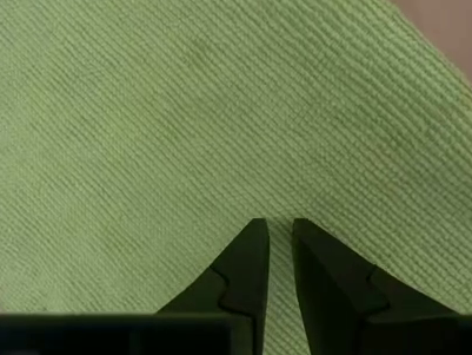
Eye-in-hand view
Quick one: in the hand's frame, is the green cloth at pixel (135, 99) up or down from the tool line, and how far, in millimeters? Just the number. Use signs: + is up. 33
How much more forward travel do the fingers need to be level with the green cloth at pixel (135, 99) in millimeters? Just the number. 28
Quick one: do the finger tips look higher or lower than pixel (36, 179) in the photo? lower
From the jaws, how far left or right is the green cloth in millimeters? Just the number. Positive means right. -48
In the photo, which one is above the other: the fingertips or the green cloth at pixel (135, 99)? the green cloth at pixel (135, 99)
